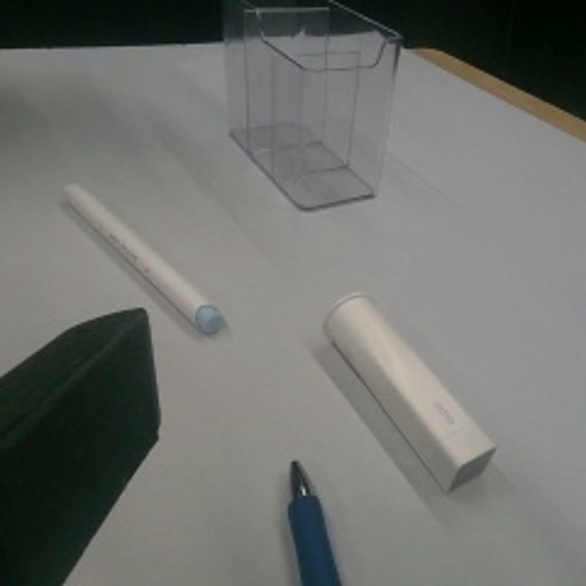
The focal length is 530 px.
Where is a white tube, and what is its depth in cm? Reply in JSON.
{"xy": [452, 448], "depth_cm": 18.5}
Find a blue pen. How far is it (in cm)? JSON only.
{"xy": [311, 540], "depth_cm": 16.5}
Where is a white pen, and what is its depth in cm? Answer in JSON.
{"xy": [162, 274], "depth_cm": 25.3}
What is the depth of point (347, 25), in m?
0.335
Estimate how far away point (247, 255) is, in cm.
29.2
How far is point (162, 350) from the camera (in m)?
0.232
